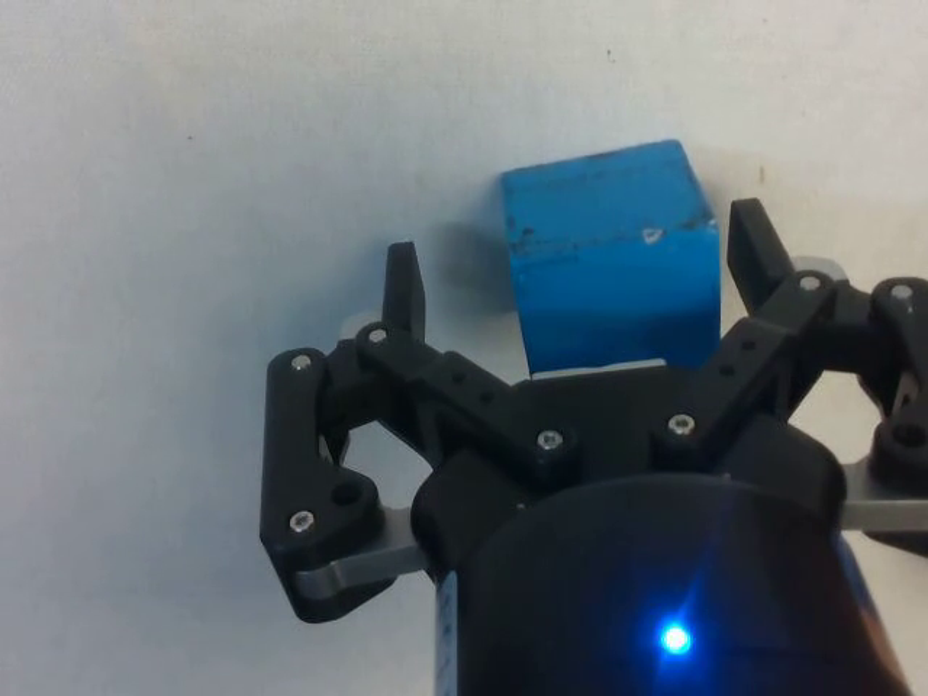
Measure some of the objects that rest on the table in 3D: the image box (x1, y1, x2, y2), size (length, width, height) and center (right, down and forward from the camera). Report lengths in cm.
blue cube: [502, 141, 721, 373], [4.8, 3.8, 5.1], [3.7, -2.5, 23.7] cm

